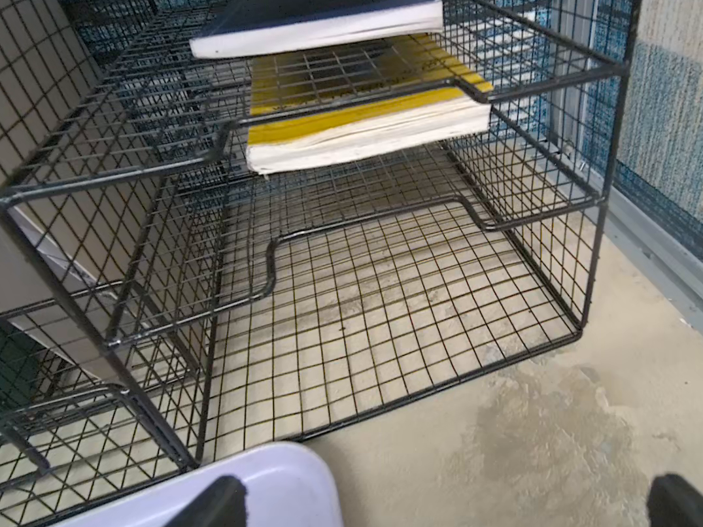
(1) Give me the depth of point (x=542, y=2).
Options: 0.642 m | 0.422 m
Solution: 0.422 m
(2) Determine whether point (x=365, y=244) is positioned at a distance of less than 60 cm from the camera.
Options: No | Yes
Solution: Yes
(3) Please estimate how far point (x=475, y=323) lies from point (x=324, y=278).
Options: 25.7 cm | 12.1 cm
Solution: 12.1 cm
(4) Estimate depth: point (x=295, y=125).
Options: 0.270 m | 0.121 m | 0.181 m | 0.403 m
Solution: 0.270 m
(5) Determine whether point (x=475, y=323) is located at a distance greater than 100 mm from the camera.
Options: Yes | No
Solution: Yes
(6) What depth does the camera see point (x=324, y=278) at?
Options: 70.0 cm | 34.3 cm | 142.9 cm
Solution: 34.3 cm
